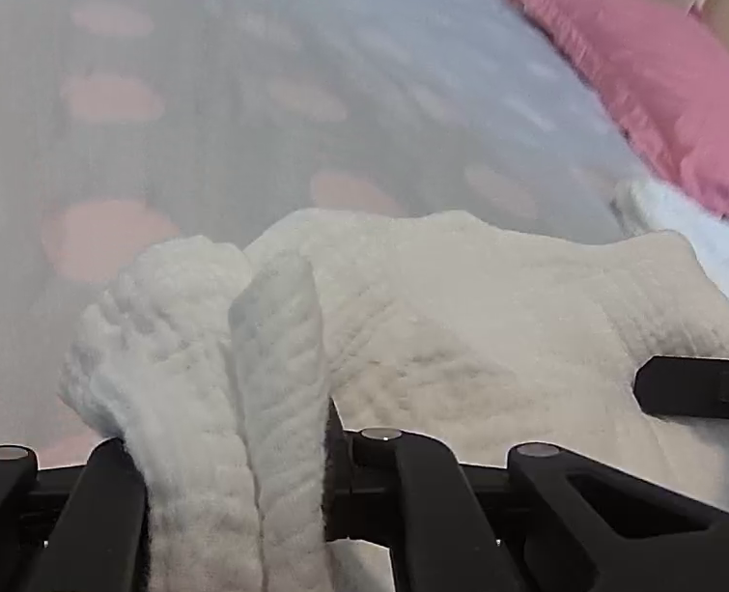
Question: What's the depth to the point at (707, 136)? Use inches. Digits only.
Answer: 36.6

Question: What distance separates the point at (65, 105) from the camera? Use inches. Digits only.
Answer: 16.3

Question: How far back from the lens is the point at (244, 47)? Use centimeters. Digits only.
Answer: 62.0

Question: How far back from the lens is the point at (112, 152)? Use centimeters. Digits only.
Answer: 39.6

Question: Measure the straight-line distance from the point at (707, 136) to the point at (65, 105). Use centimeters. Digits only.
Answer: 86.1

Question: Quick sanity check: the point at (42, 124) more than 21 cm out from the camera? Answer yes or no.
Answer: Yes.

